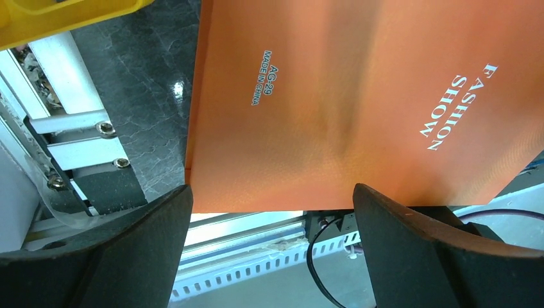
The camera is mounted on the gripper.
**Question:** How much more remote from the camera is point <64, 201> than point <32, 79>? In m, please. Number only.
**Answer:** 0.057

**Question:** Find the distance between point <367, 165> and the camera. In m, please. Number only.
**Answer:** 0.179

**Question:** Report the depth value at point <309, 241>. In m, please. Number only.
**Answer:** 0.290

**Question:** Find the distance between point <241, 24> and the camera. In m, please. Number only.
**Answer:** 0.113

